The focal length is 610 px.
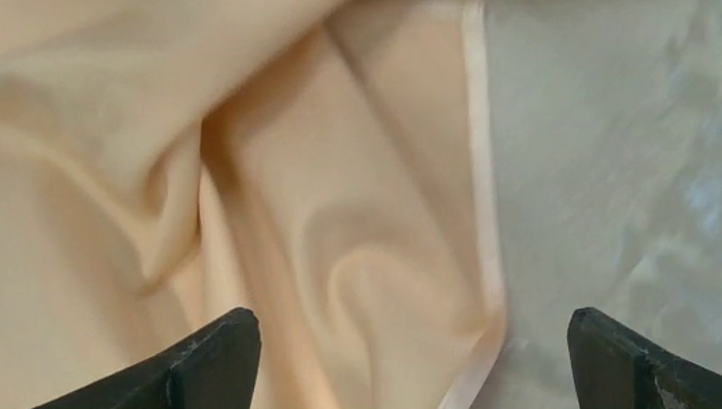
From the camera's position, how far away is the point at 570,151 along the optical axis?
22.8cm

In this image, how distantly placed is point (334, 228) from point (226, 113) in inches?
2.24

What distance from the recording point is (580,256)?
219 mm

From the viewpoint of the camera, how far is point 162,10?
230 millimetres

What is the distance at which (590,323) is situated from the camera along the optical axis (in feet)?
0.426

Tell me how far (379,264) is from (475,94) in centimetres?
7.7

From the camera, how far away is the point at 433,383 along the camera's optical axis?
20.2 centimetres

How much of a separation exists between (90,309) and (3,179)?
0.186 feet

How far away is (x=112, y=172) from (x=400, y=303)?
0.111 meters

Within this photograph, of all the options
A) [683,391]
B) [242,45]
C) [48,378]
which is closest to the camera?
[683,391]

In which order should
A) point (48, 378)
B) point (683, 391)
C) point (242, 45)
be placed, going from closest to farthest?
point (683, 391)
point (242, 45)
point (48, 378)

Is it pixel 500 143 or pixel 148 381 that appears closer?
pixel 148 381

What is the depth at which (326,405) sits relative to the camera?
218mm

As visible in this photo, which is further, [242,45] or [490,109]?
[490,109]

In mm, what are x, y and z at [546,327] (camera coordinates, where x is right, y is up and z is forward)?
(68, -45, 214)

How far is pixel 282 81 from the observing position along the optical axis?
0.231 meters

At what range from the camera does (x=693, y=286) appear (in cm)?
21.1

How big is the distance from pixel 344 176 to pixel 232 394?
4.62 inches

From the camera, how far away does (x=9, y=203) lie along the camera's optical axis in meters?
0.237

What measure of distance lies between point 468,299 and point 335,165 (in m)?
0.070

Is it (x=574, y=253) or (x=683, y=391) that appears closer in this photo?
(x=683, y=391)

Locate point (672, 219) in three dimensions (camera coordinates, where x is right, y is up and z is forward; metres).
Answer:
(0.117, -0.005, 0.217)

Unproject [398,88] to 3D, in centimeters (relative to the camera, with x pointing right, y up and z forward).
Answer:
(1.5, 4.5, 24.2)
